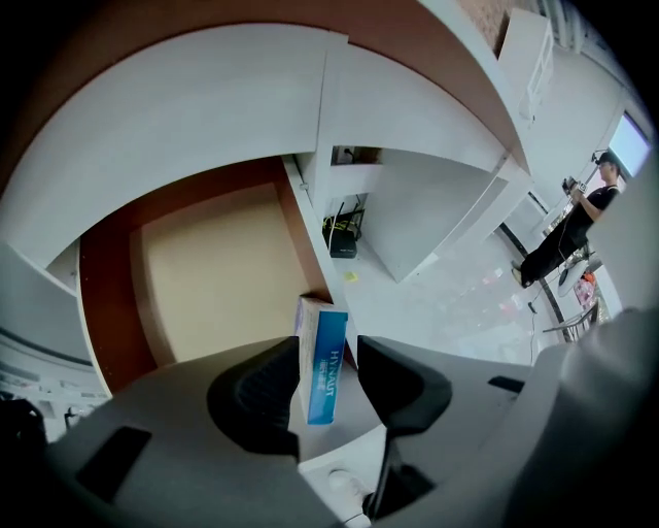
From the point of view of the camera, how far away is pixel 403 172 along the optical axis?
1.883 feet

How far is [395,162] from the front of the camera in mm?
585

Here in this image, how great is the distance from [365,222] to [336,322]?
3.089 ft

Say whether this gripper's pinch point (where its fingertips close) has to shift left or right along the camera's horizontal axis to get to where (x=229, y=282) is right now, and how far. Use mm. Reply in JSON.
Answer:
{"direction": "left", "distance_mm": 160}

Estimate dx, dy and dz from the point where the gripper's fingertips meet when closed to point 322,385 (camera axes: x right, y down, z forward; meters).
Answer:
(-0.012, 0.031, -0.018)

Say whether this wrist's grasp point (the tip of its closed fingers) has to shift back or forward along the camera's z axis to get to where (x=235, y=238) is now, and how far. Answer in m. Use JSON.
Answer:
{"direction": "forward", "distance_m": 0.110}

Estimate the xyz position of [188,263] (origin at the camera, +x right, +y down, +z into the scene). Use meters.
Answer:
(-0.222, 0.000, 0.198)

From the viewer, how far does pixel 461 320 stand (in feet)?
2.565

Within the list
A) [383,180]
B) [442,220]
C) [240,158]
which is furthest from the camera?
[383,180]

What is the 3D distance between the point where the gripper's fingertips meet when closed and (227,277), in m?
0.196

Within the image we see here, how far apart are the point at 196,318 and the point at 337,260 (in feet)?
2.541

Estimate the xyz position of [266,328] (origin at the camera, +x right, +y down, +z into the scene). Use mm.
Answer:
(-96, 99, 219)

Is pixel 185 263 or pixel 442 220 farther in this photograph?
pixel 442 220

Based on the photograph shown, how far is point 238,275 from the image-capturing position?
21.8 centimetres

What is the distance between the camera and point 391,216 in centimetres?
73.2

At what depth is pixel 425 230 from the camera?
0.576 meters

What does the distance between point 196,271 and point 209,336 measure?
0.104 m

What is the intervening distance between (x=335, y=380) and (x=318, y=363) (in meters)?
0.017

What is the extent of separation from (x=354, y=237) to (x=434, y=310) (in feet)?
2.162

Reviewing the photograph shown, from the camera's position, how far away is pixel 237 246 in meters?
0.220

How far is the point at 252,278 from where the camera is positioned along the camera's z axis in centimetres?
22.2

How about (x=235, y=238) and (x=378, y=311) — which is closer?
(x=235, y=238)

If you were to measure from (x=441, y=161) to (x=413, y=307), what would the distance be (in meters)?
0.728

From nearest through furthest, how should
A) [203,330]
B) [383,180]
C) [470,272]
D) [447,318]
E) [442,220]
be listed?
[203,330] < [442,220] < [383,180] < [447,318] < [470,272]

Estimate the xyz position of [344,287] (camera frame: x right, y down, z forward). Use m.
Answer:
(0.085, 0.128, 0.834)

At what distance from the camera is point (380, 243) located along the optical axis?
2.918ft

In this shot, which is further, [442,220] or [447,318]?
[447,318]
